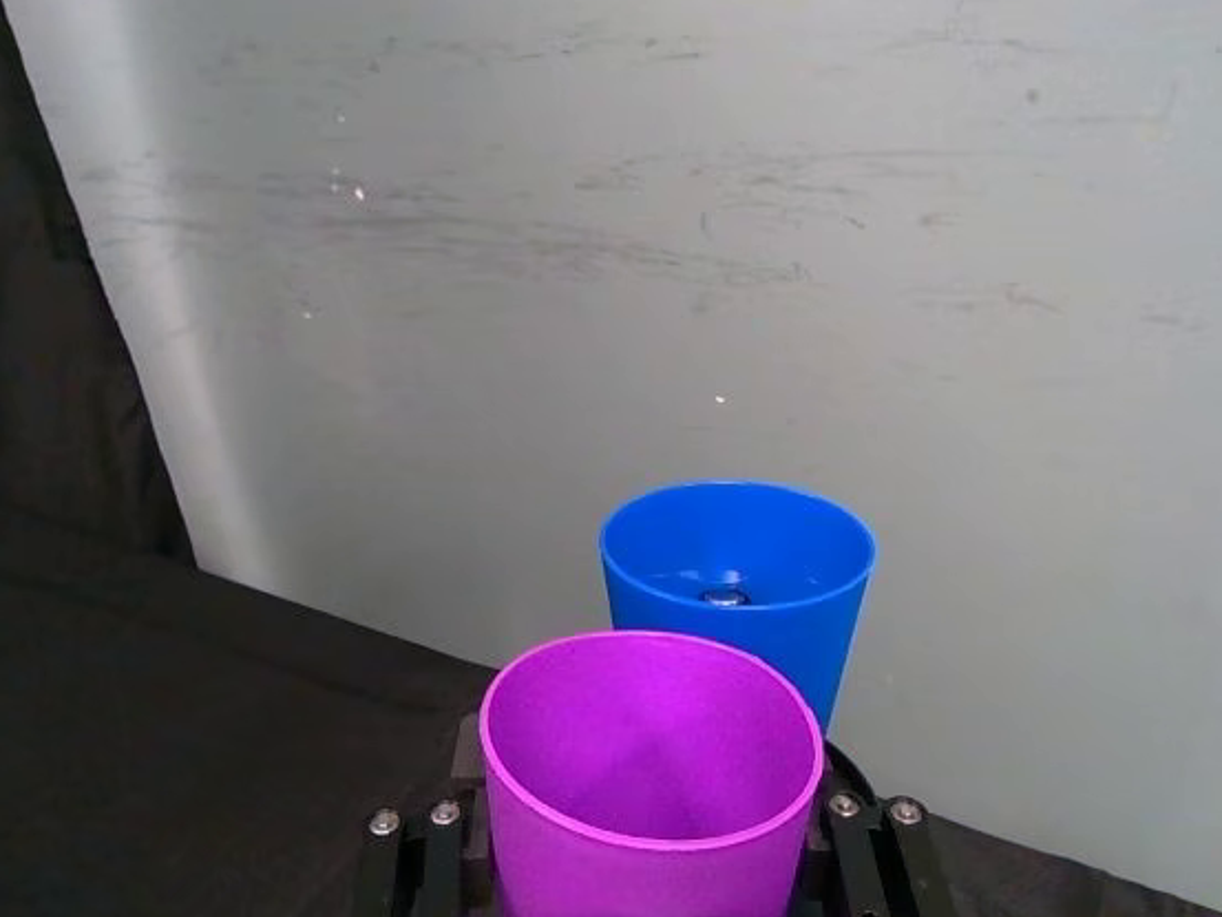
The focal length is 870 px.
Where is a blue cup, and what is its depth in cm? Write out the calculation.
Position in the image: (759, 568)
Endpoints: (615, 513), (853, 625)
Size in the image = sqrt((853 - 615)^2 + (625 - 513)^2) = 263 px
Actual size: about 6.3 cm
Depth = focal length * actual size / size in the image = 870 * 6.3 / 263 = 20.8 cm
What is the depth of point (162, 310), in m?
0.92
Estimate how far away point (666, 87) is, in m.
0.57
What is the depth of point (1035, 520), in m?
0.56
